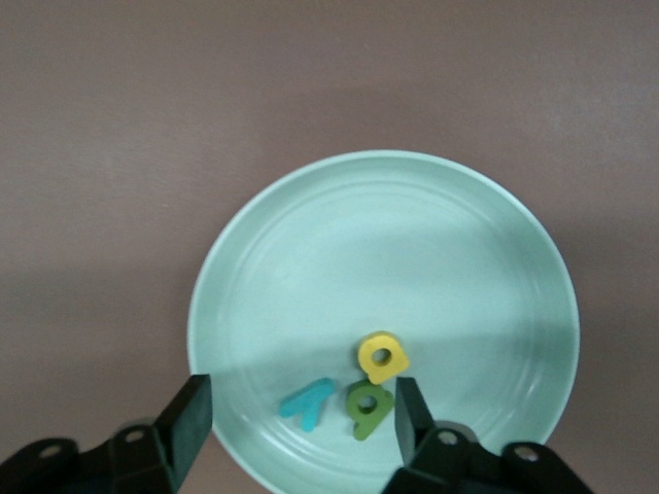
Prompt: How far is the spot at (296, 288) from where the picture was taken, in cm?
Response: 22.0

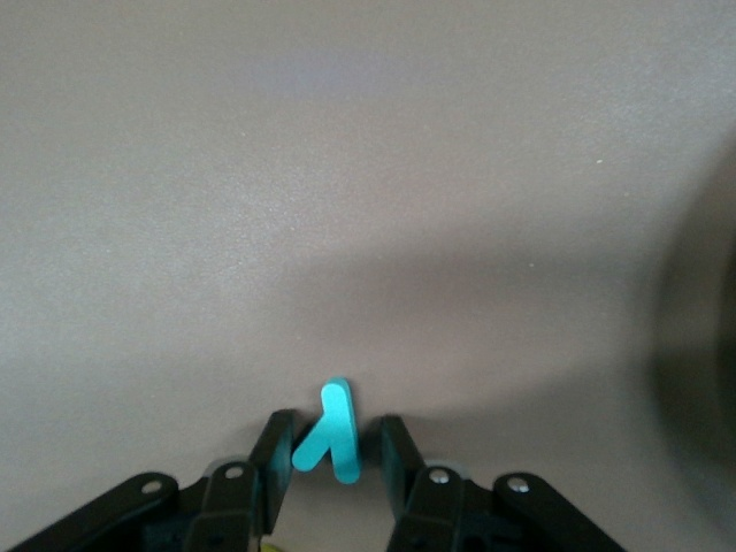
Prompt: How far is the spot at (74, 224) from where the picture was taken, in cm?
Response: 15.8

